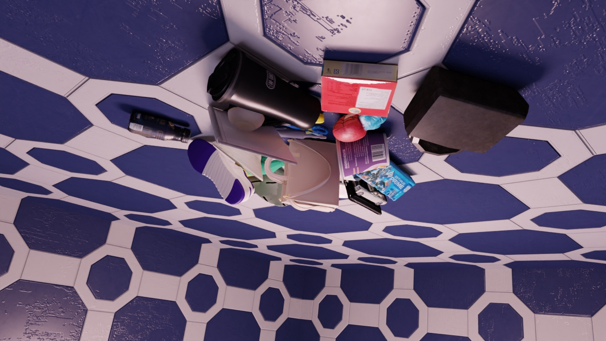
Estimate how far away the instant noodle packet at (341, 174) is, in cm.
132.4
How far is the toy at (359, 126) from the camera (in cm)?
99.9
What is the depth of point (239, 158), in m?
1.183
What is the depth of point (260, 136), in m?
0.982
